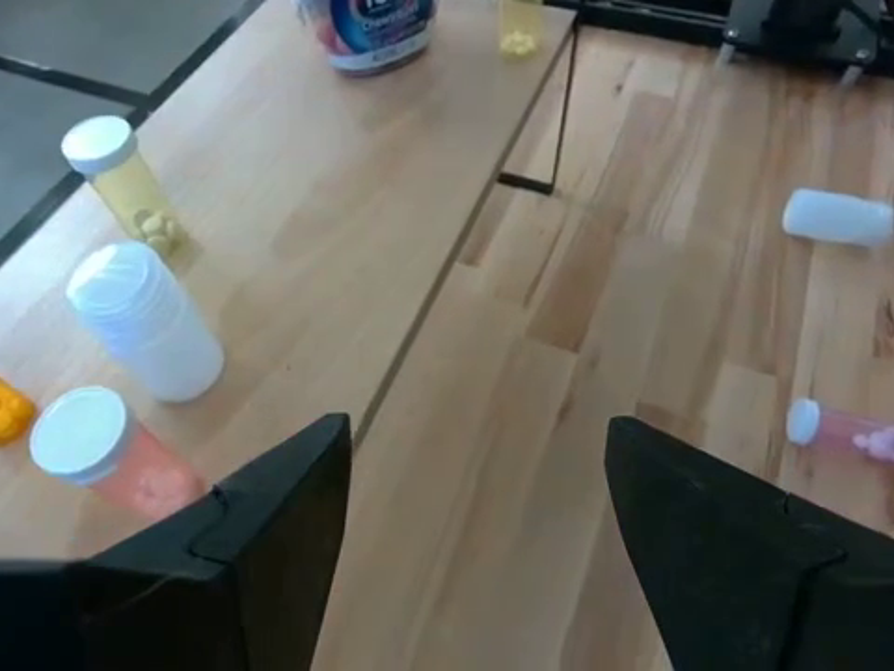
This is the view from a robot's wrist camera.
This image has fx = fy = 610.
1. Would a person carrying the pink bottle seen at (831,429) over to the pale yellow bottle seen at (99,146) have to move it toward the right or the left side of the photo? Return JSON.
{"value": "left"}
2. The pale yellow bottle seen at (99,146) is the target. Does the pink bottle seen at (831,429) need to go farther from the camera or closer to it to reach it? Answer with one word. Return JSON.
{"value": "closer"}
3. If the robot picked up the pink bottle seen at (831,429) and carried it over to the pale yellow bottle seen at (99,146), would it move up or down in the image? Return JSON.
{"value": "up"}
